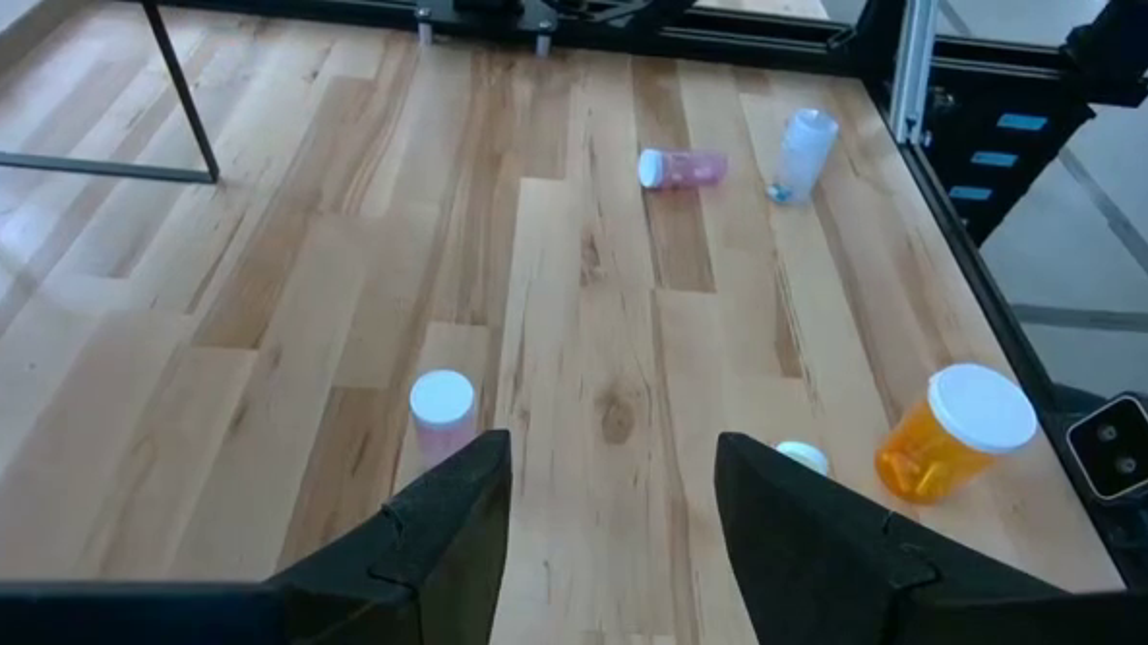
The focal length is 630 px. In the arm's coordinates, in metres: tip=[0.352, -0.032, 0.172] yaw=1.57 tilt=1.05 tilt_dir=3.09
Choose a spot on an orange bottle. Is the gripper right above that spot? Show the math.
Orange bottle: at (957, 432)
Where the gripper would land: below the image
Gap right in the image ≈ 0.171 m
Gap up in the image ≈ 0.094 m
Image right, in the arm's axes = (cos(yaw), sin(yaw)) = (cos(1.57), sin(1.57)) = (0.001, 1.000)
Image up, in the arm's axes = (-sin(yaw), cos(yaw)) = (-1.000, 0.001)
Move = gap right × image right + gap up × image up = 0.171 × (0.001, 1.000) + 0.094 × (-1.000, 0.001) = (-0.094, 0.171) m
Target = tip + move = (0.352, -0.032) + (-0.094, 0.171) = (0.258, 0.139) m
Distance to move = √((-0.094)² + 0.171²) = 0.195 m
Lined up (within 0.02 m)? 0.195 ≥ 0.02, so no
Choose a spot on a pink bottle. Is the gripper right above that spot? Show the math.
Pink bottle: at (442, 409)
Where the gripper would land: below the image
Gap right in the image ≈ -0.052 m
Gap up in the image ≈ 0.092 m
Image right, in the arm's axes = (cos(yaw), sin(yaw)) = (cos(1.57), sin(1.57)) = (0.001, 1.000)
Image up, in the arm's axes = (-sin(yaw), cos(yaw)) = (-1.000, 0.001)
Move = gap right × image right + gap up × image up = -0.052 × (0.001, 1.000) + 0.092 × (-1.000, 0.001) = (-0.092, -0.052) m
Target = tip + move = (0.352, -0.032) + (-0.092, -0.052) = (0.260, -0.084) m
Distance to move = √((-0.092)² + (-0.052)²) = 0.106 m
Lined up (within 0.02 m)? 0.106 ≥ 0.02, so no
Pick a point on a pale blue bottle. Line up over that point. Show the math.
Pale blue bottle: at (802, 152)
Where the gripper would land: below the image
Gap right in the image ≈ 0.164 m
Gap up in the image ≈ 0.330 m
Image right, in the arm's axes = (cos(yaw), sin(yaw)) = (cos(1.57), sin(1.57)) = (0.001, 1.000)
Image up, in the arm's axes = (-sin(yaw), cos(yaw)) = (-1.000, 0.001)
Move = gap right × image right + gap up × image up = 0.164 × (0.001, 1.000) + 0.330 × (-1.000, 0.001) = (-0.330, 0.164) m
Target = tip + move = (0.352, -0.032) + (-0.330, 0.164) = (0.022, 0.132) m
Distance to move = √((-0.330)² + 0.164²) = 0.369 m
Lined up before the move (within 0.02 m)? 0.369 ≥ 0.02, so no
